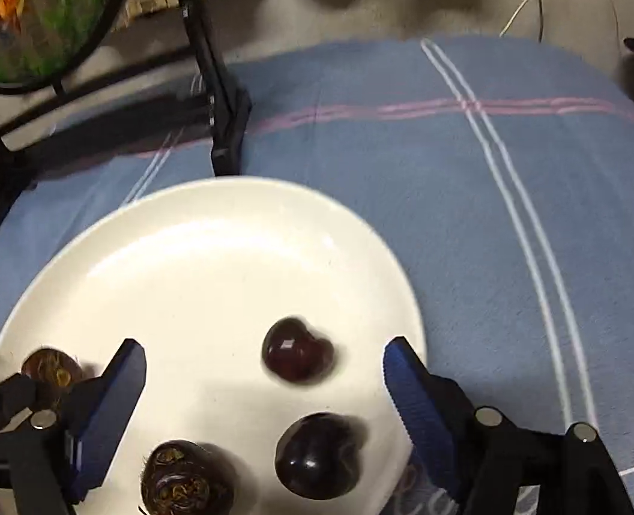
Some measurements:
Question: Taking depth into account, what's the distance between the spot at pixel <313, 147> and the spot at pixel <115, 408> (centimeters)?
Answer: 25.1 centimeters

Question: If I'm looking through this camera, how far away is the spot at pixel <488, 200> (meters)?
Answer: 0.215 meters

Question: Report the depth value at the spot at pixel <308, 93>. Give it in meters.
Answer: 0.354 meters

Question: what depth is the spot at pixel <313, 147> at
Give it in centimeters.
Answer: 29.0 centimeters

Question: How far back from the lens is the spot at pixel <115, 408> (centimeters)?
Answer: 8.0 centimeters

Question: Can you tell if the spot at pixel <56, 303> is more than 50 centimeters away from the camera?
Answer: no

